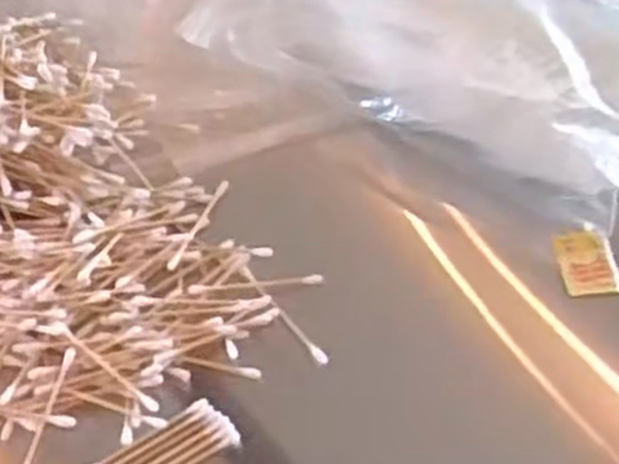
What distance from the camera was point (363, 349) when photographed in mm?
643

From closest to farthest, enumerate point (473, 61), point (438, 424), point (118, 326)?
point (118, 326) → point (473, 61) → point (438, 424)

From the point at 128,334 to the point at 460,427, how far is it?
243mm

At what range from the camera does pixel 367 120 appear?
0.56 metres

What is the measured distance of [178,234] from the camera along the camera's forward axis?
509mm

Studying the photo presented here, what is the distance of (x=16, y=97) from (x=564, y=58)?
311mm

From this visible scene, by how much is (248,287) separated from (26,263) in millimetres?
119

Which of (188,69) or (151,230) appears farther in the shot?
(188,69)

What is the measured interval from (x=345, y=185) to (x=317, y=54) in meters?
0.09

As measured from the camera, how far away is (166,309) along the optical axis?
493 millimetres

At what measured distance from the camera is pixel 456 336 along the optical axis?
615 mm

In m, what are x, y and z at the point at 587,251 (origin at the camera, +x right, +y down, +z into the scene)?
(0.150, 0.011, 0.539)

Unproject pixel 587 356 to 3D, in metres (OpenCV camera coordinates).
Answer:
(0.160, 0.072, 0.575)

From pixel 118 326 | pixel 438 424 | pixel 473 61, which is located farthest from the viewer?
pixel 438 424

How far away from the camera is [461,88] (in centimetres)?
53.8

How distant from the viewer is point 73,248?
0.49 metres

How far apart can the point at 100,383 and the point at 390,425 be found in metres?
0.23

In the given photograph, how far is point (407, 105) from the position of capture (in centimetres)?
54.2

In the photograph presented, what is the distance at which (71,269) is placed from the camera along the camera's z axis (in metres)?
0.48

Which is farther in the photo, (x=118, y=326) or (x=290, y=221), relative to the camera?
(x=290, y=221)

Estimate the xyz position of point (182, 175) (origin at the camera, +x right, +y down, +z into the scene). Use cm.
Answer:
(-7.1, -3.2, 53.8)

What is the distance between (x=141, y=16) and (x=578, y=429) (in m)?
0.36
